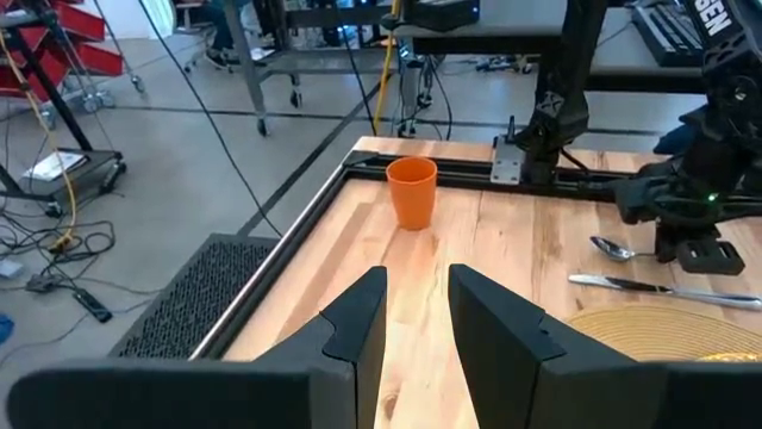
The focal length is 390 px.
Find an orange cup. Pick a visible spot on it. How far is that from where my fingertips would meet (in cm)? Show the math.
Where the fingertips would meet: at (419, 285), depth ≈ 11.0 cm
Orange cup: at (411, 172), depth ≈ 63.9 cm
Ahead = object depth - fingertip depth = 63.9 - 11.0 = 52.9 cm
Right of the fingertips ≈ 3.5 cm
Down from the fingertips ≈ -9.5 cm
Total distance = √(ahead² + right² + down²) = √(52.9² + 3.5² + (-9.5)²) = 53.9 cm
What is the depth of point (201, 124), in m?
3.337
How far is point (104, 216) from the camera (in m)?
2.300
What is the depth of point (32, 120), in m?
3.456
